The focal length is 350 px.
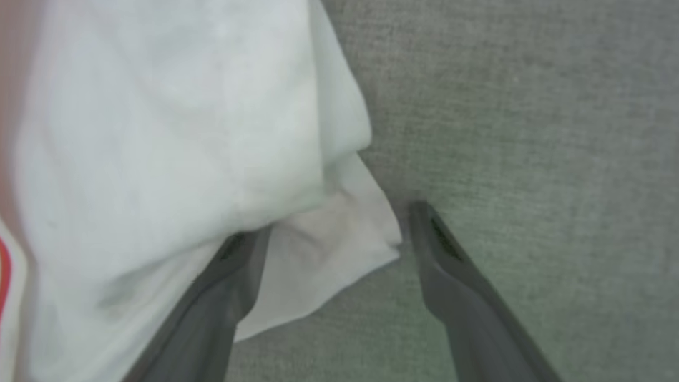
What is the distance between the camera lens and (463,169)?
4.22 inches

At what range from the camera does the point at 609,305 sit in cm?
11.0

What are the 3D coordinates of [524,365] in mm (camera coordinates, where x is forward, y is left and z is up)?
(61, -32, -31)

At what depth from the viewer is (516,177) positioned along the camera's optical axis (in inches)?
4.23

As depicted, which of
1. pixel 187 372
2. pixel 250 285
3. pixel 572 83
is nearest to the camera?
pixel 187 372

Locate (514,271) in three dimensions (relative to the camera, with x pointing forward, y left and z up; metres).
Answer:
(0.109, -0.055, -0.025)

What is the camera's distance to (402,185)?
10.8 centimetres

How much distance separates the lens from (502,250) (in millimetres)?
109

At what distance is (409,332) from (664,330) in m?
0.083

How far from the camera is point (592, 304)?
0.110m

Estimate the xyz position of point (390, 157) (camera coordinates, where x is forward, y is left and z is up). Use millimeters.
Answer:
(107, -15, 10)

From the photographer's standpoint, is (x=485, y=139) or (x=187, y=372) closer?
(x=187, y=372)

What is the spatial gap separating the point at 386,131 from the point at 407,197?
2.1 cm

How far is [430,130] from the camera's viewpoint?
0.106 m

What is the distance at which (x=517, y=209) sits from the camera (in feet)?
0.355

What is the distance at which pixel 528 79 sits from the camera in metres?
0.105

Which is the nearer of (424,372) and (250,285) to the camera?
(250,285)

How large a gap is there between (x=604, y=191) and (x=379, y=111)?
7.4 cm

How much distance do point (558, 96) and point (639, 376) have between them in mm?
96

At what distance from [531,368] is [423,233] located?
38 millimetres

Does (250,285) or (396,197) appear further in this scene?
(396,197)

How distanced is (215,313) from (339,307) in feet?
0.164

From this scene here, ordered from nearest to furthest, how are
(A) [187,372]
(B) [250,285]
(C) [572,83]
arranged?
(A) [187,372] → (B) [250,285] → (C) [572,83]
